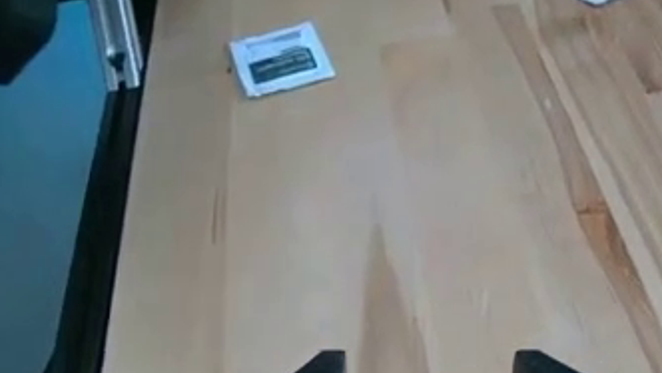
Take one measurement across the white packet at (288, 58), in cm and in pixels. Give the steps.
True size ≈ 5.3 cm
Endpoints: (235, 72), (324, 49)
Size in pixels = √((324 - 235)² + (72 - 49)²) = 92 px
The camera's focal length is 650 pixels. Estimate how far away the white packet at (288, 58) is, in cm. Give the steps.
Distance from the camera = focal length × true size / size in pixels = 650 × 5.3 / 92 = 37.4 cm
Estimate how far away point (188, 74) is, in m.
0.374
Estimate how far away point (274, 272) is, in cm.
28.5
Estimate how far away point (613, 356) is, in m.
0.246
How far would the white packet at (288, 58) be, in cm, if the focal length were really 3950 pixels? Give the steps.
Distance from the camera = focal length × true size / size in pixels = 3950 × 5.3 / 92 = 227.6 cm
